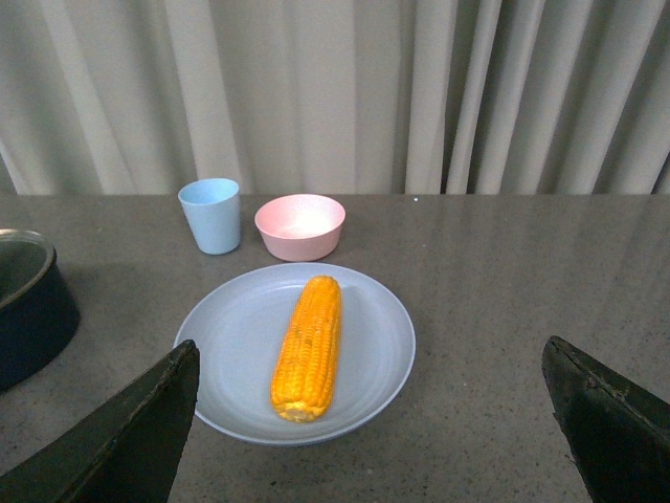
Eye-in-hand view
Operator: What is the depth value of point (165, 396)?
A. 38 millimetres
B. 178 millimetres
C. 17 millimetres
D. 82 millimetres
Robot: D
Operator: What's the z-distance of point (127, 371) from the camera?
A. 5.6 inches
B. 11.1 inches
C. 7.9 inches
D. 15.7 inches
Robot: D
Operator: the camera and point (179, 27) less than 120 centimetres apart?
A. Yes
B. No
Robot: A
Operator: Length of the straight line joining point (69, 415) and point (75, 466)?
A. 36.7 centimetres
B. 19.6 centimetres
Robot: A
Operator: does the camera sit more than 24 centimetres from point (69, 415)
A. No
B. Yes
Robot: B
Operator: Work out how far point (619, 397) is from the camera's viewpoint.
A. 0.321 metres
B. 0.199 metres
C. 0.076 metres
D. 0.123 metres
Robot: C
